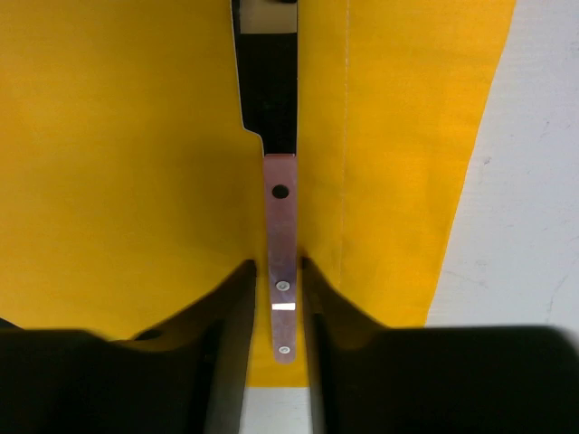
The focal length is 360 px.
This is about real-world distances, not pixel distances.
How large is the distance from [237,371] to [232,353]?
1.0cm

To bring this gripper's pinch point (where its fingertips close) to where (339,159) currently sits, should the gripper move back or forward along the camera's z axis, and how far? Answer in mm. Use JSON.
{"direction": "back", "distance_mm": 27}

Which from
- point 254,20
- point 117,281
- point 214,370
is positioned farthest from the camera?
point 117,281

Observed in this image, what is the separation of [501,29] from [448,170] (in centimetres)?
4.5

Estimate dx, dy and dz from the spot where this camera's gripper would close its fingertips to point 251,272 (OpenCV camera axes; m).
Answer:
(-0.009, 0.001, -0.015)

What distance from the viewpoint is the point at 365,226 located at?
14.0 cm

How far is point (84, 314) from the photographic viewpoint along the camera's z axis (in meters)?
0.171

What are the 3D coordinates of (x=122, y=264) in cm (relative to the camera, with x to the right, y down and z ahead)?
(-7.1, 1.9, 15.1)

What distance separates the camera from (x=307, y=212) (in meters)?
0.135

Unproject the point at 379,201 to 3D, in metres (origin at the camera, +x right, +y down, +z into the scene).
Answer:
(0.033, -0.007, 0.133)

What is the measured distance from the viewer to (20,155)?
11.9cm

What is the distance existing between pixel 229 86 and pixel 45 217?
3.51 inches

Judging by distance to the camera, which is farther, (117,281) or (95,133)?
(117,281)

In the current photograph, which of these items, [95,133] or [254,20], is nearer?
[254,20]

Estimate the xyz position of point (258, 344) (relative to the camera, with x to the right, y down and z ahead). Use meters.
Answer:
(-0.017, 0.064, 0.183)

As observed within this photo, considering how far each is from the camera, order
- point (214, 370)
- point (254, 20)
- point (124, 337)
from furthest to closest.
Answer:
point (124, 337) → point (254, 20) → point (214, 370)

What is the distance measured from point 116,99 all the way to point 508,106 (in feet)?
0.405

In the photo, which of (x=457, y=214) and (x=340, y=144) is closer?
(x=340, y=144)

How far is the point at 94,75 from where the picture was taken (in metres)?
0.104

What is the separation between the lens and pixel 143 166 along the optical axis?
123 millimetres

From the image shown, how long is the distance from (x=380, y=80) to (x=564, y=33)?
5.3cm

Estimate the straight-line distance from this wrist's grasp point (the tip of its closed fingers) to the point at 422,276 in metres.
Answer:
0.064

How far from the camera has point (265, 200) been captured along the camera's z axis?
0.407ft

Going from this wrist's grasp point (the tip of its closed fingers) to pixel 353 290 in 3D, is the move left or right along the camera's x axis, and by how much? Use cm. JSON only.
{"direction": "right", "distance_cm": 3.3}

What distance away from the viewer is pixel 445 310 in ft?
0.582

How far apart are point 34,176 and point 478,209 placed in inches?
6.46

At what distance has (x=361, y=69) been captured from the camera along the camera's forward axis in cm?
10.5
